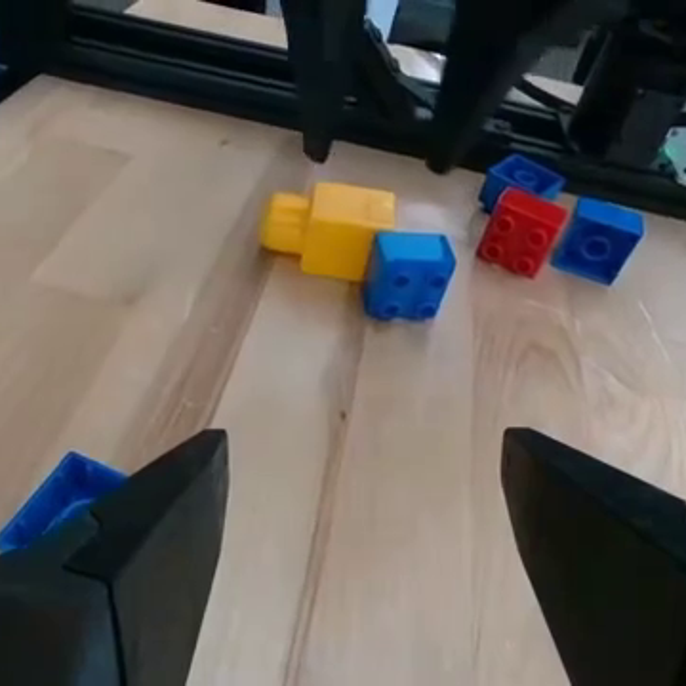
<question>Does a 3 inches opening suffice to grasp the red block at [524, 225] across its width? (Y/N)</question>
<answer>Y.</answer>
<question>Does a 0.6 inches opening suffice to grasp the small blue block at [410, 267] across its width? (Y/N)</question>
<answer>N.</answer>
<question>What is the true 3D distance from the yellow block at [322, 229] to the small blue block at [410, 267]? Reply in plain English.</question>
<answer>The 3D distance between the yellow block at [322, 229] and the small blue block at [410, 267] comes to 1.7 inches.</answer>
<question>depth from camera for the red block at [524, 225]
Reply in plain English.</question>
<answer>Along the camera's viewing axis, the red block at [524, 225] is 11.4 inches out.</answer>
